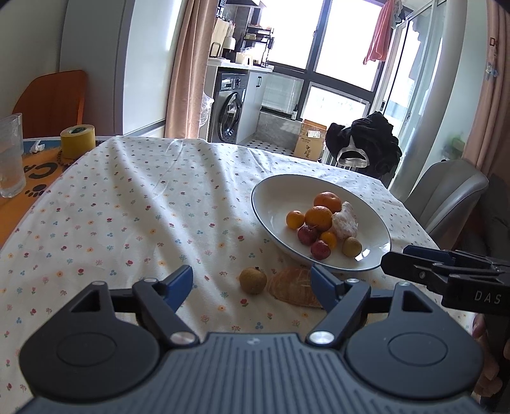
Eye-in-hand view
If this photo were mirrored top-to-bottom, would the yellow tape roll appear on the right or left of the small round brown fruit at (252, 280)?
Left
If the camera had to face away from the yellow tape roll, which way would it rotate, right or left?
Right
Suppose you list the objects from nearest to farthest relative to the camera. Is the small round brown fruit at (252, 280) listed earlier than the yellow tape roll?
Yes
